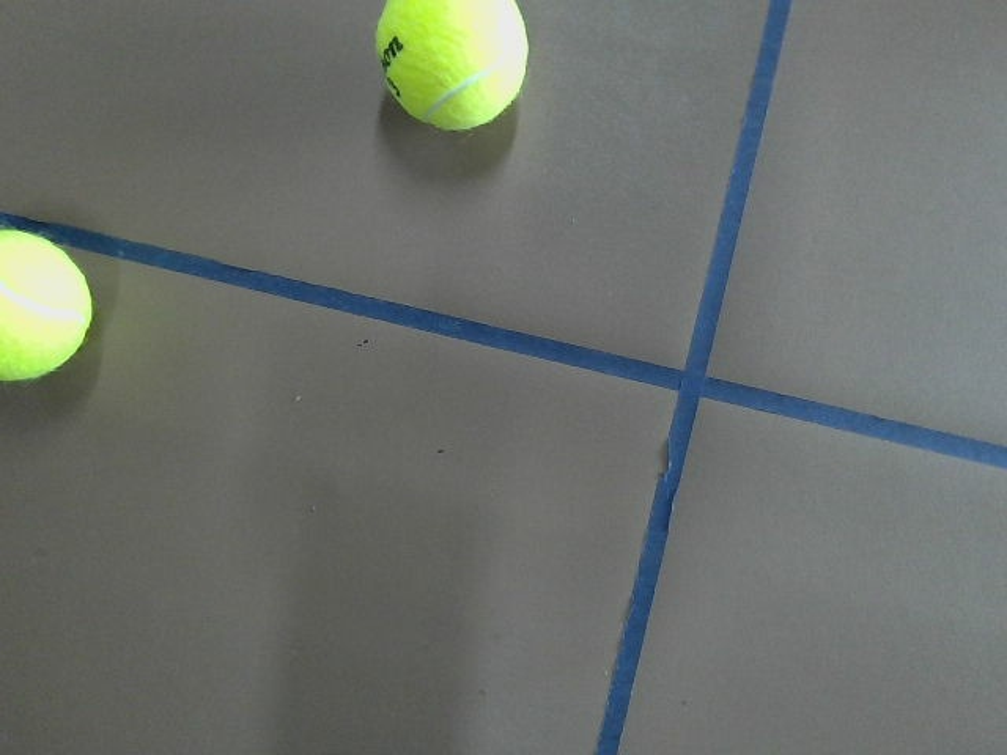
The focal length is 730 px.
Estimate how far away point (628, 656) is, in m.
0.345
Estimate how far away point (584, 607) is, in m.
0.347
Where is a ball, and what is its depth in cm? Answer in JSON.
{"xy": [452, 55], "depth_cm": 30.0}
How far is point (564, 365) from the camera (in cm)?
35.3
